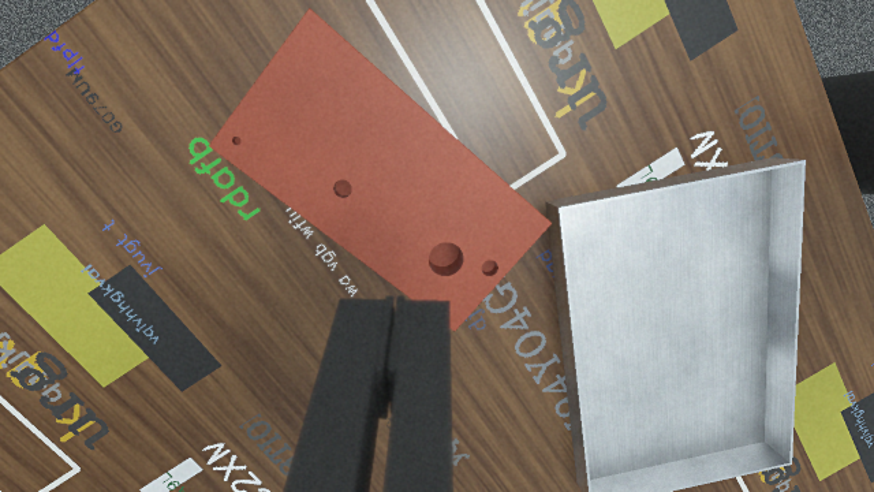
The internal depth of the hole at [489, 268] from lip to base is 0.3 inches.
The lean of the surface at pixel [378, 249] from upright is 90 deg.
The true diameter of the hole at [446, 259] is 0.8 inches.
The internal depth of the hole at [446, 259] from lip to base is 0.7 inches.
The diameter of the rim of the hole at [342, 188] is 0.4 inches.
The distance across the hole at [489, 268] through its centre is 0.4 inches.
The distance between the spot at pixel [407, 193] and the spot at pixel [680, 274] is 7.3 inches.
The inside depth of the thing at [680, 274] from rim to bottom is 0.8 inches.
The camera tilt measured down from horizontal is 75 deg.
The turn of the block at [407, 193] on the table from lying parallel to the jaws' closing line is 39 deg.
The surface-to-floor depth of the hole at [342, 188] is 0.3 inches.
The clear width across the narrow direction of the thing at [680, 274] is 5.5 inches.
